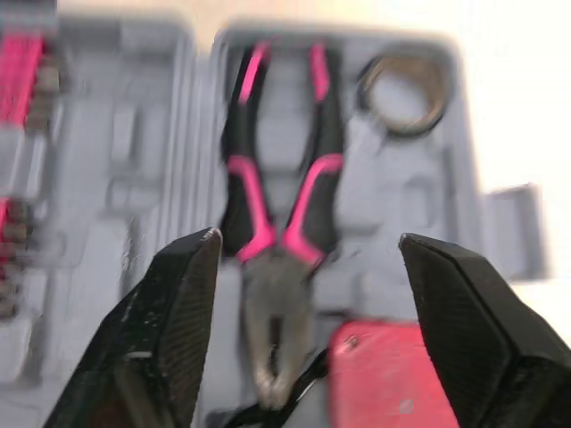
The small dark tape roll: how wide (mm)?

43 mm

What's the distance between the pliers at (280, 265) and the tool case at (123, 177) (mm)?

78 mm

